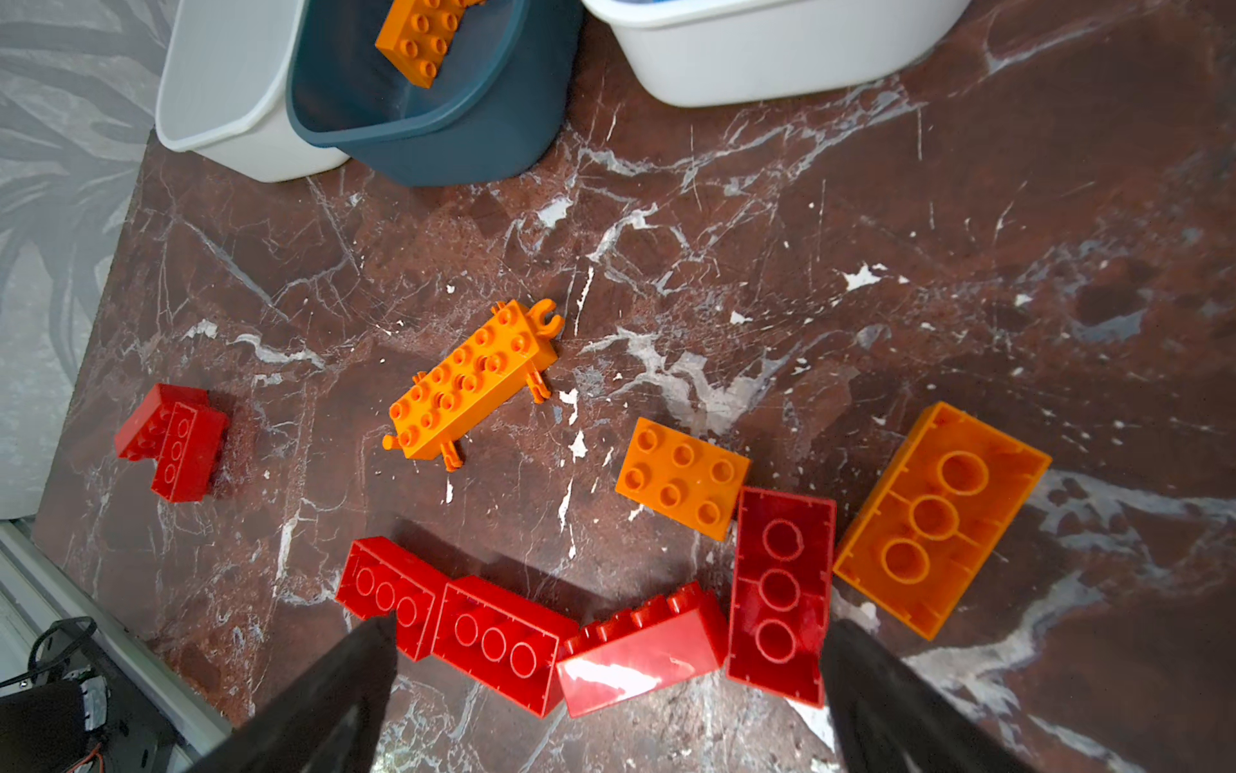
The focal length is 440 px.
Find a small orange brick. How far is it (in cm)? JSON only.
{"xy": [683, 478], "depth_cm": 17.6}
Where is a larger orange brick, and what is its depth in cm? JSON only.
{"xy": [940, 519], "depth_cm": 14.3}
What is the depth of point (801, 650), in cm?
15.2
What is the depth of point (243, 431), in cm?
33.0
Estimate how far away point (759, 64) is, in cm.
17.8
